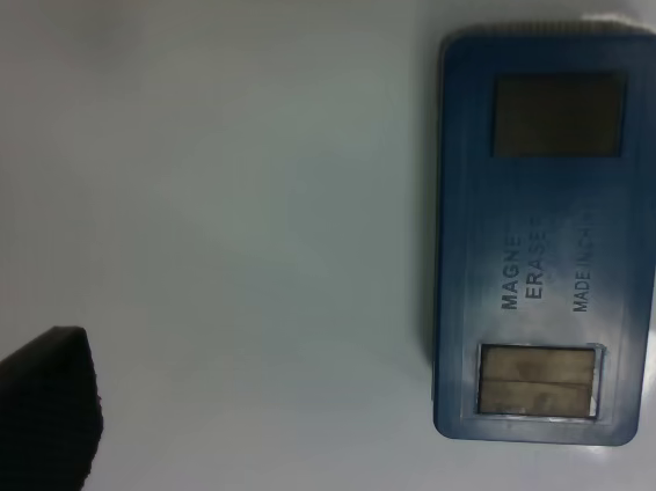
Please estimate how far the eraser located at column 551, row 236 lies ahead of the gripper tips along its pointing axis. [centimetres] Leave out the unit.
6.3
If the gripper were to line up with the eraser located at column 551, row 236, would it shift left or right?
right
